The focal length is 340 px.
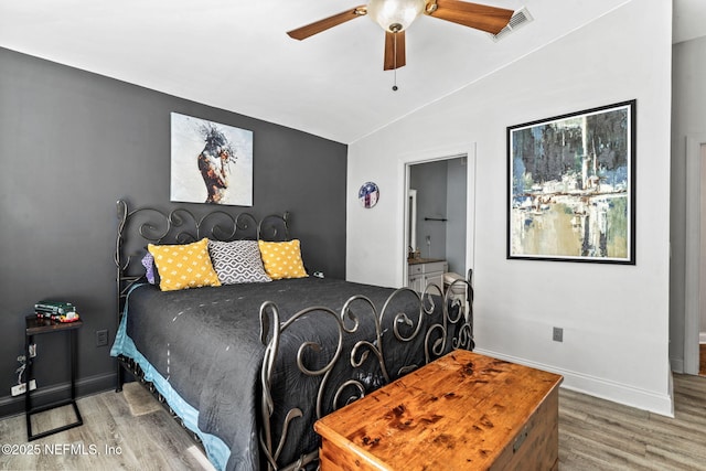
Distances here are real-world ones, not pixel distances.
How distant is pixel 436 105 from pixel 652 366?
2.95 meters

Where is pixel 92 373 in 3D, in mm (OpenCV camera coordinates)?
(-2017, 1066, 2654)

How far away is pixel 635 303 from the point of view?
2.56m

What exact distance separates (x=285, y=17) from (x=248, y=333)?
2075mm

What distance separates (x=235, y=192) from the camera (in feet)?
11.5

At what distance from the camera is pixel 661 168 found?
2441 mm

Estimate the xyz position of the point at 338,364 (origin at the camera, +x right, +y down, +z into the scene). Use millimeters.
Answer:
(-67, 580, 1542)

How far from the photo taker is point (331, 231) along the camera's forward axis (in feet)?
14.9

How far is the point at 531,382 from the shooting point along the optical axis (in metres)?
1.63

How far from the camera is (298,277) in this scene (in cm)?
335

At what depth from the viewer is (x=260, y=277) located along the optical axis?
120 inches

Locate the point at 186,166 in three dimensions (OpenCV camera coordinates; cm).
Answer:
(-153, -64, 316)

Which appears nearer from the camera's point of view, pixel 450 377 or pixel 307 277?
pixel 450 377

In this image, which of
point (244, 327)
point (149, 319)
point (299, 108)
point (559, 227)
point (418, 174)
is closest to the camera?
point (244, 327)

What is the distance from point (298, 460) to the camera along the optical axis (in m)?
1.33

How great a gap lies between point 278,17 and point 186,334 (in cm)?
209

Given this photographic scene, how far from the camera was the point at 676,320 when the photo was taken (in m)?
3.07

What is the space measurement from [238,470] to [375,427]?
503mm

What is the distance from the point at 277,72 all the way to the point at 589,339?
3401mm

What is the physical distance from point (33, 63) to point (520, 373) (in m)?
3.70

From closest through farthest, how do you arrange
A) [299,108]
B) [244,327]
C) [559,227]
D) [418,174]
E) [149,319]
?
[244,327] < [149,319] < [559,227] < [299,108] < [418,174]

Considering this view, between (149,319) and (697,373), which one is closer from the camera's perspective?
(149,319)
